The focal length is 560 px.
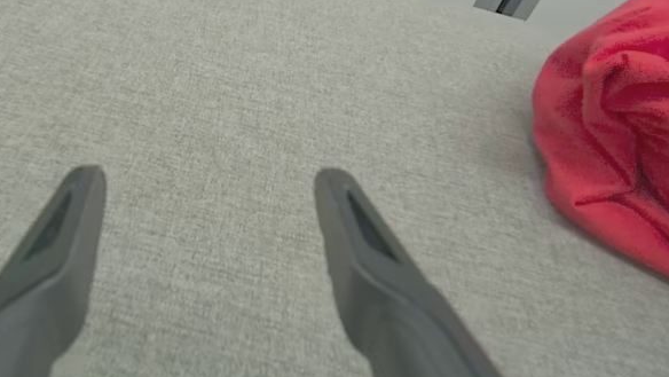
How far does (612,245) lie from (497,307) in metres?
0.059

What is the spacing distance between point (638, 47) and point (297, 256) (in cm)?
13.3

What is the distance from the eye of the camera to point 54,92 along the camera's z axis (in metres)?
0.186

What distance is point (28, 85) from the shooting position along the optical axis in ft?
0.607

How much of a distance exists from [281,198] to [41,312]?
11.6 centimetres

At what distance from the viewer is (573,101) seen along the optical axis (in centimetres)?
23.1

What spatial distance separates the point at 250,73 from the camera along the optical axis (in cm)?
23.0

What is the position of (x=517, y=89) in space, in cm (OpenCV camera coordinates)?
(8.6, -4.8, 28.7)

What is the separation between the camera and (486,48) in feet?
1.036

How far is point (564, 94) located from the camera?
9.20 inches

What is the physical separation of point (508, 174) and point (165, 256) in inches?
5.41

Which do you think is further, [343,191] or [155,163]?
[155,163]

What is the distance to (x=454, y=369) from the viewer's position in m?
0.070

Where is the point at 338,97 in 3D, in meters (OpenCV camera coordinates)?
(0.001, -0.037, 0.235)

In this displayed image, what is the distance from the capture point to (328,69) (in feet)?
0.822

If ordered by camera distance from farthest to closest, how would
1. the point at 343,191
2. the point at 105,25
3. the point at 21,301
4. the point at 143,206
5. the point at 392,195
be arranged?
the point at 105,25
the point at 392,195
the point at 143,206
the point at 343,191
the point at 21,301

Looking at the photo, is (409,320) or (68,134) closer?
(409,320)

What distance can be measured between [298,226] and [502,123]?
12.1 centimetres

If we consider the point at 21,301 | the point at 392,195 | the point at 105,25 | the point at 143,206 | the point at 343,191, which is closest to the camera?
the point at 21,301

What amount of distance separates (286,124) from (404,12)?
0.152 m

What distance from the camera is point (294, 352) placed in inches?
5.91

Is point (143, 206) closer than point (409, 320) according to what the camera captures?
No

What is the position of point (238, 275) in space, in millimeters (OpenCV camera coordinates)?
(-27, 25, 160)
